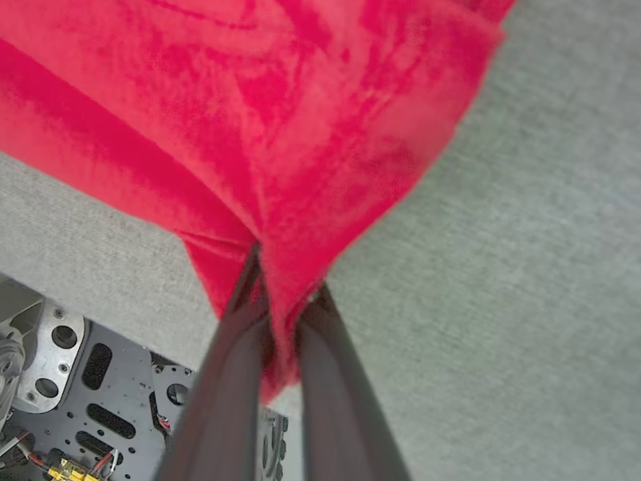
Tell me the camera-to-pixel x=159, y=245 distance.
Around 11.9 cm
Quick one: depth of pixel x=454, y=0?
Around 7.8 cm
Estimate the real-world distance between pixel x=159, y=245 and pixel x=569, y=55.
Around 11.8 cm
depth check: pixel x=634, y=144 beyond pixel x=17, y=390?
No
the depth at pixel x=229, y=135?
Around 9.0 cm
